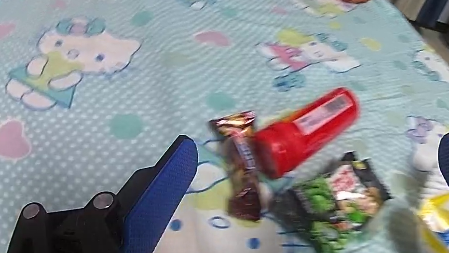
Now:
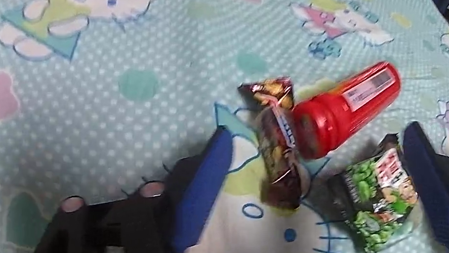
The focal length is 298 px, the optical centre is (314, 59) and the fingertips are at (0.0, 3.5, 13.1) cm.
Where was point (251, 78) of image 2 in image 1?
[220, 114]
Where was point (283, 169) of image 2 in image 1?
[244, 187]
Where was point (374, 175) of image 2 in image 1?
[328, 189]
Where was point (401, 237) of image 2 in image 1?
[363, 245]
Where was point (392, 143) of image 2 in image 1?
[347, 160]
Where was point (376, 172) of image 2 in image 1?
[330, 186]
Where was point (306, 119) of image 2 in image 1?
[264, 145]
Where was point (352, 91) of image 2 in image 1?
[305, 118]
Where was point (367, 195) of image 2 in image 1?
[324, 207]
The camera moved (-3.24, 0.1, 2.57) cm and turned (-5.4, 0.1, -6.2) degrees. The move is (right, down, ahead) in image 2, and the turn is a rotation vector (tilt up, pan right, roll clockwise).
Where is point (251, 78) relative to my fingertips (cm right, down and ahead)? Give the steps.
Same point in image 1: (220, 114)
Lens distortion: too large to triangulate
Depth ≈ 18.3 cm
Right of the camera = (x − centre x) × depth ÷ focal length = (251 − 314) × 18.3 ÷ 298 = -3.9 cm
Down from the camera = (y − centre y) × depth ÷ focal length = (78 − 59) × 18.3 ÷ 298 = 1.2 cm
Offset = (right, down, depth) − fingertips = (-3.9, 1.2, 18.3) − (0.0, 3.5, 13.1) = (-3.9, -2.3, 5.2) cm
Between the fingers? no
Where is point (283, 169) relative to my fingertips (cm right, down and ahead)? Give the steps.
Same point in image 1: (244, 187)
Lens distortion: too large to triangulate
Depth ≈ 13.6 cm
Right of the camera ≈ -1.5 cm
Down from the camera ≈ 5.3 cm
Offset = (right, down, depth) − fingertips = (-1.5, 5.3, 13.6) − (0.0, 3.5, 13.1) = (-1.5, 1.8, 0.5) cm
Between the fingers? no
